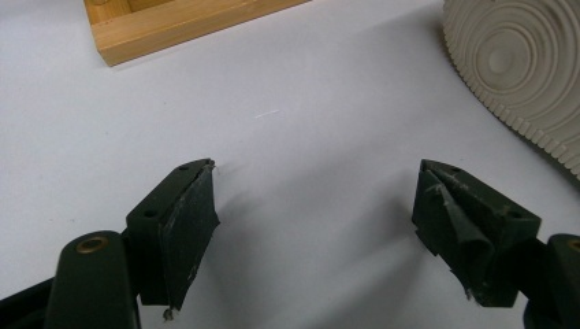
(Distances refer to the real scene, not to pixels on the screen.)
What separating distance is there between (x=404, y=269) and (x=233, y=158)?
0.240ft

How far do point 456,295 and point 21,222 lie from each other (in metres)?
0.151

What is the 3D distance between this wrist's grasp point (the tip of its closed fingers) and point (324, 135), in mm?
22

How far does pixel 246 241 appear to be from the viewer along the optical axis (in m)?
0.102

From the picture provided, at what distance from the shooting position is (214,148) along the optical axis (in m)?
0.119

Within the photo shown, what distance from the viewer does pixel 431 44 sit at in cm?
14.6

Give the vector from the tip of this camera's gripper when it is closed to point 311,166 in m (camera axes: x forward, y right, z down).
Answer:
(0.002, -0.001, -0.007)

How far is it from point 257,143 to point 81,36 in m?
0.116

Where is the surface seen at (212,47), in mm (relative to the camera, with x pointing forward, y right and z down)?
(147, -38, -58)

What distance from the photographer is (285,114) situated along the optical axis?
127mm

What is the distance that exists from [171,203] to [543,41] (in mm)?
124

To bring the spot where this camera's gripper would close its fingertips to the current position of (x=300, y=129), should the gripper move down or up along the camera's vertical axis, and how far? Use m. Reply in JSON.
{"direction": "up", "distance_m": 0.022}

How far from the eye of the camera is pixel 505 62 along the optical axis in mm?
111

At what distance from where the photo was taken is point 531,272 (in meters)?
0.061

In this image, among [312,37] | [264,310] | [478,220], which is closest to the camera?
[478,220]

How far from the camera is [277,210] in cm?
10.7

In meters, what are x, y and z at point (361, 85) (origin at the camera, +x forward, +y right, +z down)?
(0.134, 0.032, -0.036)

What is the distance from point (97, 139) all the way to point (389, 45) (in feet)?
0.457

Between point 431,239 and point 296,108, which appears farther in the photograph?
point 296,108

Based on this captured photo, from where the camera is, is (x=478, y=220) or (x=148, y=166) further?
(x=148, y=166)

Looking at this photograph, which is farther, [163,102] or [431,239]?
[163,102]

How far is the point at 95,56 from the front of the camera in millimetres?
145

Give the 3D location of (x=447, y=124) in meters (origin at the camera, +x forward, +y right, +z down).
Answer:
(0.124, 0.066, -0.017)

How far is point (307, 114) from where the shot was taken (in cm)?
12.7

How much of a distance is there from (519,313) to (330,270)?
52 millimetres

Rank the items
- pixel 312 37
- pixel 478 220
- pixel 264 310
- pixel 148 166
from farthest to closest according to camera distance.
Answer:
1. pixel 312 37
2. pixel 148 166
3. pixel 264 310
4. pixel 478 220

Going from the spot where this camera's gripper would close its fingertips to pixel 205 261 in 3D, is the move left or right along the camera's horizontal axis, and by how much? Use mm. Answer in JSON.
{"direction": "left", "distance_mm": 38}
